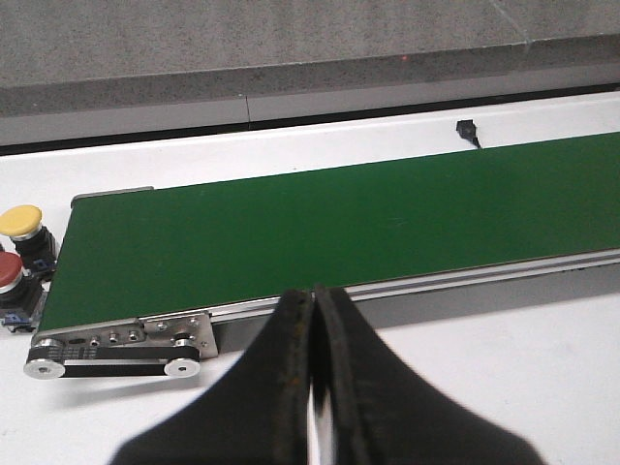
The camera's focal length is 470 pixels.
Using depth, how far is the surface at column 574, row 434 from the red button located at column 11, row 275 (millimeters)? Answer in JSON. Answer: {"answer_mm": 466}
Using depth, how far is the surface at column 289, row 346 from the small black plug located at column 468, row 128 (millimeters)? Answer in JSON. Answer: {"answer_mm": 594}
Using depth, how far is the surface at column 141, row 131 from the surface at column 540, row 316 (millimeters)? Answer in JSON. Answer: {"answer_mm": 523}
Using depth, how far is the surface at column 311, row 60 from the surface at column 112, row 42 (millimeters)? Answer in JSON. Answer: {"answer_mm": 272}
